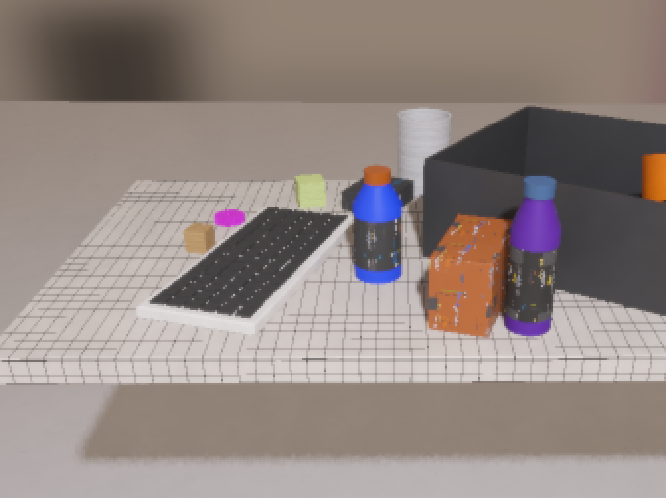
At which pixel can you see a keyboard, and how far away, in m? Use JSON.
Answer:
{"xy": [249, 271], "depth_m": 0.882}

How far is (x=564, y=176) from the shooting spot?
1114mm

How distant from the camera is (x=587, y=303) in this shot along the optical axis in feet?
2.685

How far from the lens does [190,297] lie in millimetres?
828

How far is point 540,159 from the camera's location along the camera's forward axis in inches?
44.36

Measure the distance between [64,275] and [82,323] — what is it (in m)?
0.125

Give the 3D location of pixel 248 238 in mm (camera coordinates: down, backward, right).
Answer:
(-12, -966, -99)

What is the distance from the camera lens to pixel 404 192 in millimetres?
1090

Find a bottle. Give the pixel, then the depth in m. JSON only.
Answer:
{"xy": [378, 228], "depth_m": 0.853}

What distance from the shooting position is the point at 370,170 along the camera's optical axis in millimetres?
852

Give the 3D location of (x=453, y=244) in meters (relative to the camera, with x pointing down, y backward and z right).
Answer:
(-0.005, -0.775, 0.120)

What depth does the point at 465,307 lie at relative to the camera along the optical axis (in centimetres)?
75.6

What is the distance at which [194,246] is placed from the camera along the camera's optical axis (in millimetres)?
968

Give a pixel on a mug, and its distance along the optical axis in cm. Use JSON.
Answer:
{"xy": [419, 141], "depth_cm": 109.8}
